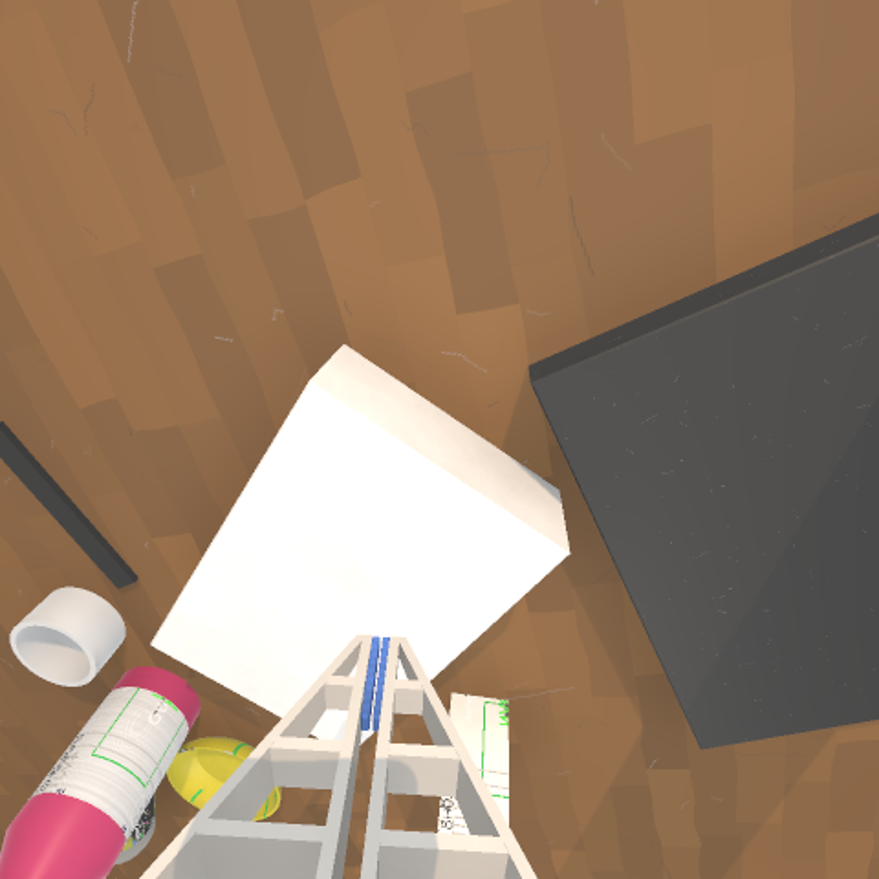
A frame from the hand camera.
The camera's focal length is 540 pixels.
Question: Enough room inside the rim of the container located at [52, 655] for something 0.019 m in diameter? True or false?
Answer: true

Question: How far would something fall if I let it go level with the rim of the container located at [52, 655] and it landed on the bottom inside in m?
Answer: 0.020

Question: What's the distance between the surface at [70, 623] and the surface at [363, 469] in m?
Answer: 0.211

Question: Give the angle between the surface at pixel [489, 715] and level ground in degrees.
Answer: 90

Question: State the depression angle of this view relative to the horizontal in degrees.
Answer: 63

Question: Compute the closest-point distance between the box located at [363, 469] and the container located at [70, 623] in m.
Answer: 0.063

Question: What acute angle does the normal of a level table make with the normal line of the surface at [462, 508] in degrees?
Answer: 0

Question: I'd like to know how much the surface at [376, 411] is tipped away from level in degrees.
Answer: 90

